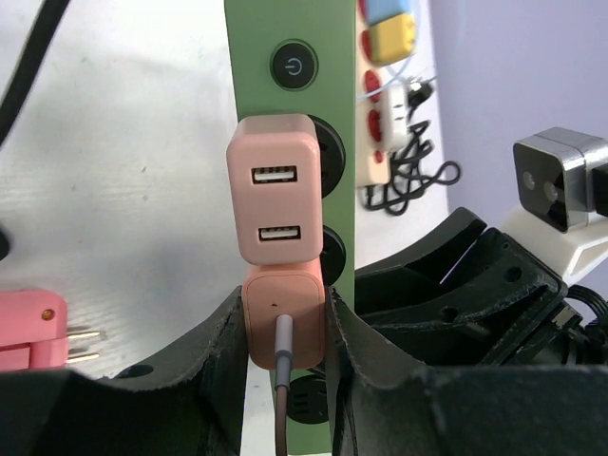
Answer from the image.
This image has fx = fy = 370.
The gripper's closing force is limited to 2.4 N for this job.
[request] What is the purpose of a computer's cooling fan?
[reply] It moves air through the computer to carry heat away from its components.
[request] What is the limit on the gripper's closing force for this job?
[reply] 2.4 N
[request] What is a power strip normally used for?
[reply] Powering several electrical devices
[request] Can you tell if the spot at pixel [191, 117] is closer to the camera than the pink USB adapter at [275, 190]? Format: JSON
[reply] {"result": false}
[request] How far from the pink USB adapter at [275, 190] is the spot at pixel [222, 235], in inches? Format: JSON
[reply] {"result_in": 7.5}
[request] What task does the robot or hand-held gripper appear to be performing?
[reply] It appears to be plugging an adapter into, or unplugging it from, a green power strip.
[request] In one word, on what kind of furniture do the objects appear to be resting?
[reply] Table
